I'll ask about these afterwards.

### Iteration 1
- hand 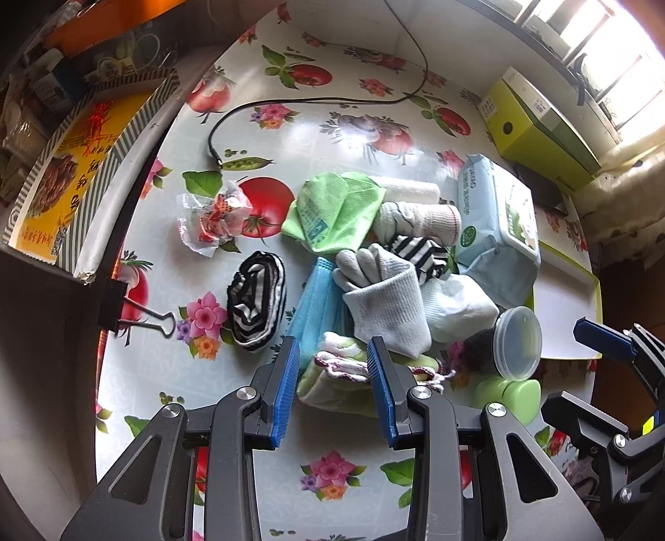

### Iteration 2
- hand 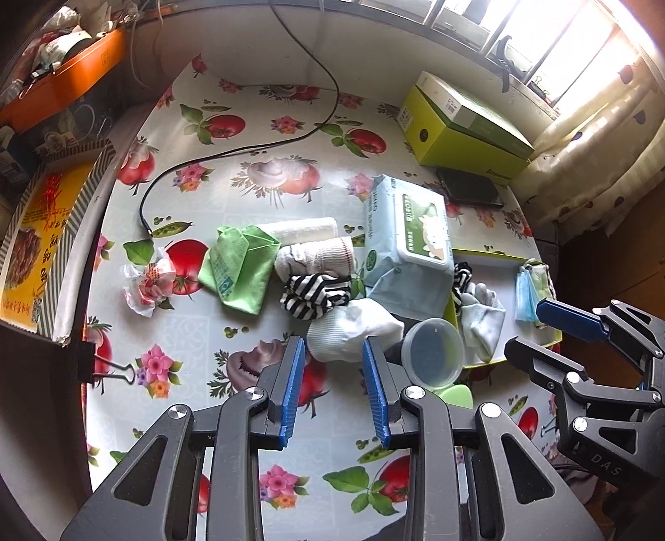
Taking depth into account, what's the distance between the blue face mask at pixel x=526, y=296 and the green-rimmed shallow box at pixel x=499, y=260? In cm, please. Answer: 7.8
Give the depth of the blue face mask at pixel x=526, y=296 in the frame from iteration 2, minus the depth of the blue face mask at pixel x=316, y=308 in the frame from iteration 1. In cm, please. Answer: 14.2
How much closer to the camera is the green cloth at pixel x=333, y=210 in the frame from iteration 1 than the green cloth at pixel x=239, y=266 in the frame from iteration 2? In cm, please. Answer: 4.1
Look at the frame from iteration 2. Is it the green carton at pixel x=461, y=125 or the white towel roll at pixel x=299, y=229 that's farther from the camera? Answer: green carton
